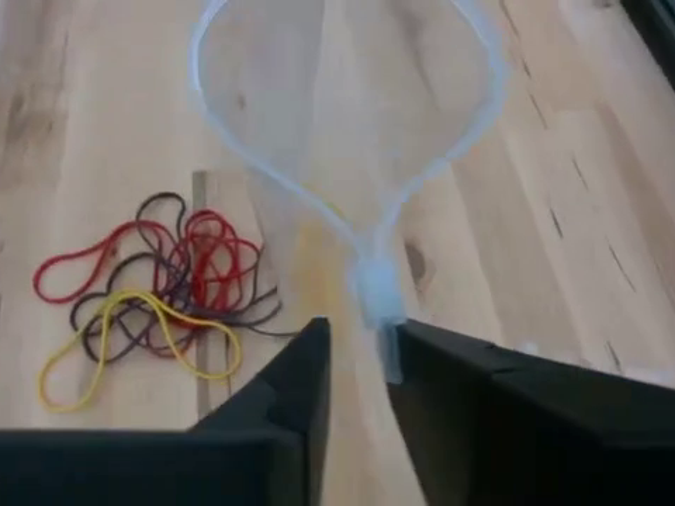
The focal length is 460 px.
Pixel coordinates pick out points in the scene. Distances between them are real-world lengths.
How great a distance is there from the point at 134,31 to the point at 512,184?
31.5 cm

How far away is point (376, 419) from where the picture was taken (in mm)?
242

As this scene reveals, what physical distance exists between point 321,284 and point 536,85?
0.748ft

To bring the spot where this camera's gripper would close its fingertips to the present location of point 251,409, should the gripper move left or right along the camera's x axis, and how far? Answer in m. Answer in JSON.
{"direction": "left", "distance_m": 0.017}

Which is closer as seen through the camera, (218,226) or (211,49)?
(218,226)

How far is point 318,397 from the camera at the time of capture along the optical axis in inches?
2.85

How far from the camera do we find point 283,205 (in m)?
0.29

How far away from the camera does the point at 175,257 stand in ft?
0.90

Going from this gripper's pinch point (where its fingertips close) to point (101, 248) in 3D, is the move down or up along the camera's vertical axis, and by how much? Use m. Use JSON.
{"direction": "up", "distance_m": 0.022}

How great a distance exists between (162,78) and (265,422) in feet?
1.12

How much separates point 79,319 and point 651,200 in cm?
36.8

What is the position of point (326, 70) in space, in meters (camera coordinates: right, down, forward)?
(-0.009, -0.137, 0.342)

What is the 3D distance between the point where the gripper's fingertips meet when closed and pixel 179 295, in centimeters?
18.2

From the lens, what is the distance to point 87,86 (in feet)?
1.09

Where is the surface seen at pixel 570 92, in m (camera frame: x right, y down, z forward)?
(0.172, -0.120, 0.347)

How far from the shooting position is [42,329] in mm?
254

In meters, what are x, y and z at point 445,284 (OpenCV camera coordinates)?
(0.064, 0.019, 0.277)

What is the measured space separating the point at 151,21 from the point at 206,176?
0.16 metres

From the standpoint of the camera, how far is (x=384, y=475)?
9.08 inches

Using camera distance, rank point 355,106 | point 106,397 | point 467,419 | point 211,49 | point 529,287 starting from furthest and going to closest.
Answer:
point 211,49, point 355,106, point 529,287, point 106,397, point 467,419

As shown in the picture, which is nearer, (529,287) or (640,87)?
(529,287)

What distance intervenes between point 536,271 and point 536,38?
8.09 inches

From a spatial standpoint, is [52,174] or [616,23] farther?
[616,23]

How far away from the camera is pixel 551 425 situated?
0.06 m

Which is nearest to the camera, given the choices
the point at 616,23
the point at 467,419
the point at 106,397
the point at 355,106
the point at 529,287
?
the point at 467,419

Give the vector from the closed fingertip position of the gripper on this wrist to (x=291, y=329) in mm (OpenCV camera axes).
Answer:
(-31, 25, 151)

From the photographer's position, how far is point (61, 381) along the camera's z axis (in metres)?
0.24
